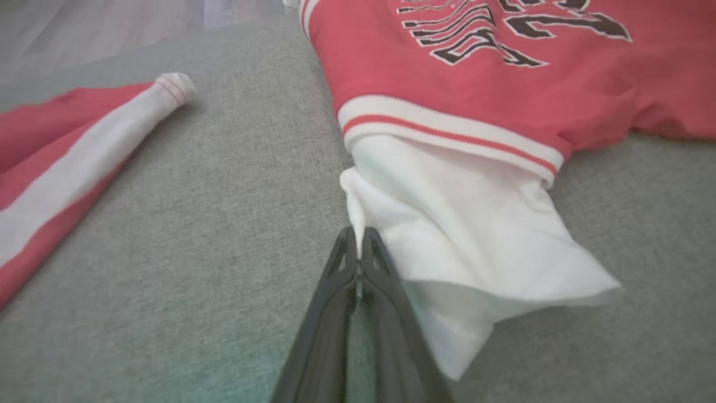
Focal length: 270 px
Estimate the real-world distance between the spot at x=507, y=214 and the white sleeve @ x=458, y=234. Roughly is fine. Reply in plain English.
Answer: Somewhere around 1in.
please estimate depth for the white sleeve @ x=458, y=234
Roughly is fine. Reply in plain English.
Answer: 3in or so.
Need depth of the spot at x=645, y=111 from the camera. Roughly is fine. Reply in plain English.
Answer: The camera is 5in from the spot at x=645, y=111.
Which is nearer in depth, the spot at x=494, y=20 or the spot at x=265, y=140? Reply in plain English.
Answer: The spot at x=265, y=140.
